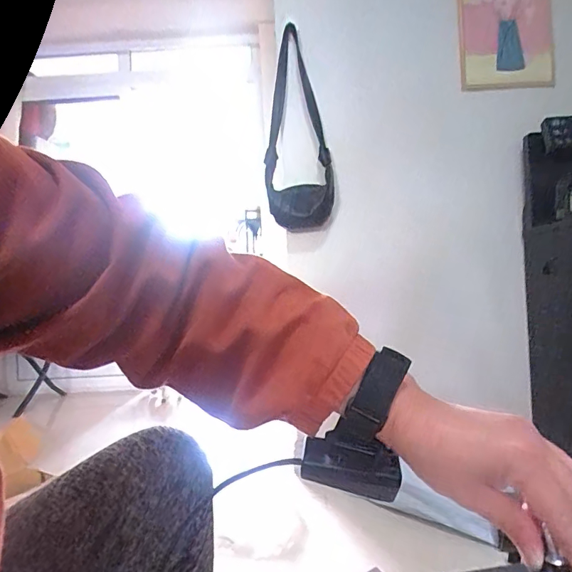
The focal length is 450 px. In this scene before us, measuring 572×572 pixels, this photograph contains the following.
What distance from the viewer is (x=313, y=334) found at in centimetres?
30.2

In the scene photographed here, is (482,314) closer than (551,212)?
No

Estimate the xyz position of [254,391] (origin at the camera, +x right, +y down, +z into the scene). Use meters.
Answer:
(-0.022, 0.072, 0.307)

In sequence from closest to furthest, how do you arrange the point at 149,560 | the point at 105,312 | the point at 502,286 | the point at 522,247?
the point at 105,312, the point at 149,560, the point at 522,247, the point at 502,286

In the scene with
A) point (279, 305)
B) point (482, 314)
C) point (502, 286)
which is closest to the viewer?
point (279, 305)

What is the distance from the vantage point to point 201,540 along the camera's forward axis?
0.442 meters

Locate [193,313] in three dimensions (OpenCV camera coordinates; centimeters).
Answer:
(-6.1, 1.8, 29.9)

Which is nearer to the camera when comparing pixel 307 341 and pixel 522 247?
pixel 307 341

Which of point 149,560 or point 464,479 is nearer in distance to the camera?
point 464,479

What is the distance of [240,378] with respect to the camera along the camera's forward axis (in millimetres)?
307

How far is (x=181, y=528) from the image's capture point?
16.61 inches

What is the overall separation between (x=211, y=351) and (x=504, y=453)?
190 millimetres

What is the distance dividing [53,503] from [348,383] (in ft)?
0.968

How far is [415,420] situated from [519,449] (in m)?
0.062

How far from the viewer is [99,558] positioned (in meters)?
0.379

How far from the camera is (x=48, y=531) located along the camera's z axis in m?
0.385

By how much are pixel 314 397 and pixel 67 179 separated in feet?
0.673

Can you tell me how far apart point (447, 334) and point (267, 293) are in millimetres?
1681

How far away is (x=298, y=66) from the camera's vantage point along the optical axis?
52.18 inches

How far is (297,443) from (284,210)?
0.722 m

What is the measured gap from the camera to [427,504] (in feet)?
3.492

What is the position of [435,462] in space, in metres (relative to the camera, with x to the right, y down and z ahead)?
(0.094, 0.112, 0.284)

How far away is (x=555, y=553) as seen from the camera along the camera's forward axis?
10.10 inches
